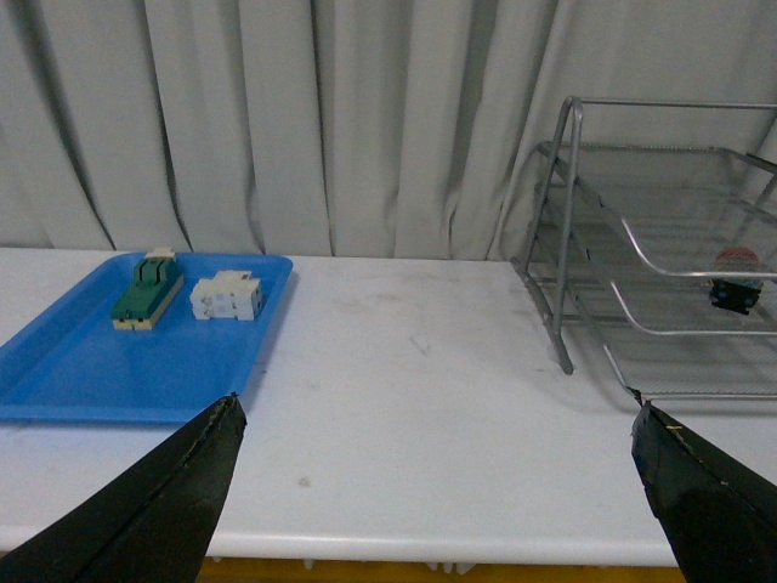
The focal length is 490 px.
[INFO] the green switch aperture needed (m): 0.05
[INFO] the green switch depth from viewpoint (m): 0.58
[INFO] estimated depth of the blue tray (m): 0.52
